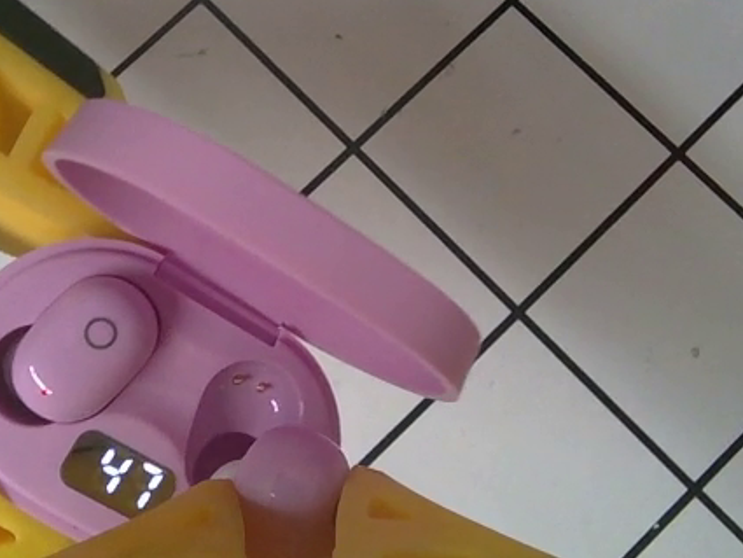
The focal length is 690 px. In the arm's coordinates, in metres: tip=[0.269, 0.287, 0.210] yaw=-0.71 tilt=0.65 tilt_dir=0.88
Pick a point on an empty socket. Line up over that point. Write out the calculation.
Empty socket: at (242, 401)
Where the gripper would land: (289, 519)
Offset right in the image ≈ -0.007 m
Offset up in the image ≈ 0.016 m
Image right, in the arm's axes = (cos(yaw), sin(yaw)) = (cos(-0.71), sin(-0.71)) = (0.758, -0.652)
Image up, in the arm's axes = (-sin(yaw), cos(yaw)) = (0.652, 0.758)
Move = offset right · image right + offset up · image up = -0.007 · (0.758, -0.652) + 0.016 · (0.652, 0.758) = (0.005, 0.017) m
New position = tip + move = (0.269, 0.287) + (0.005, 0.017) = (0.274, 0.304) m
Distance to move = √(0.005² + 0.017²) = 0.018 m
Lined up to begin with (within 0.02 m)? 0.018 < 0.02, so yes
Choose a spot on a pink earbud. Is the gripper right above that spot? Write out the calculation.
Pink earbud: at (289, 502)
Where the gripper would land: (289, 519)
Offset right in the image ≈ 0.000 m
Offset up in the image ≈ 0.004 m
Image right, in the arm's axes = (cos(yaw), sin(yaw)) = (cos(-0.71), sin(-0.71)) = (0.758, -0.652)
Image up, in the arm's axes = (-sin(yaw), cos(yaw)) = (0.652, 0.758)
Move = offset right · image right + offset up · image up = 0.000 · (0.758, -0.652) + 0.004 · (0.652, 0.758) = (0.003, 0.003) m
New position = tip + move = (0.269, 0.287) + (0.003, 0.003) = (0.272, 0.290) m
Distance to move = √(0.003² + 0.003²) = 0.004 m
Lined up (within 0.02 m)? 0.004 < 0.02, so yes
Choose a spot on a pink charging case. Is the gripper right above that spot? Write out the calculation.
Pink charging case: at (275, 258)
Where the gripper would land: (289, 519)
Offset right in the image ≈ -0.001 m
Offset up in the image ≈ 0.030 m
Image right, in the arm's axes = (cos(yaw), sin(yaw)) = (cos(-0.71), sin(-0.71)) = (0.758, -0.652)
Image up, in the arm's axes = (-sin(yaw), cos(yaw)) = (0.652, 0.758)
Move = offset right · image right + offset up · image up = -0.001 · (0.758, -0.652) + 0.030 · (0.652, 0.758) = (0.019, 0.023) m
New position = tip + move = (0.269, 0.287) + (0.019, 0.023) = (0.288, 0.310) m
Distance to move = √(0.019² + 0.023²) = 0.030 m
Lined up (within 0.02 m)? 0.030 ≥ 0.02, so no
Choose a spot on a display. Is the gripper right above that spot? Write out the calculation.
Display: at (119, 476)
Where the gripper would land: (289, 519)
Offset right in the image ≈ -0.024 m
Offset up in the image ≈ 0.006 m
Image right, in the arm's axes = (cos(yaw), sin(yaw)) = (cos(-0.71), sin(-0.71)) = (0.758, -0.652)
Image up, in the arm's axes = (-sin(yaw), cos(yaw)) = (0.652, 0.758)
Move = offset right · image right + offset up · image up = -0.024 · (0.758, -0.652) + 0.006 · (0.652, 0.758) = (-0.014, 0.020) m
New position = tip + move = (0.269, 0.287) + (-0.014, 0.020) = (0.255, 0.307) m
Distance to move = √((-0.014)² + 0.020²) = 0.024 m
Lined up (within 0.02 m)? 0.024 ≥ 0.02, so no
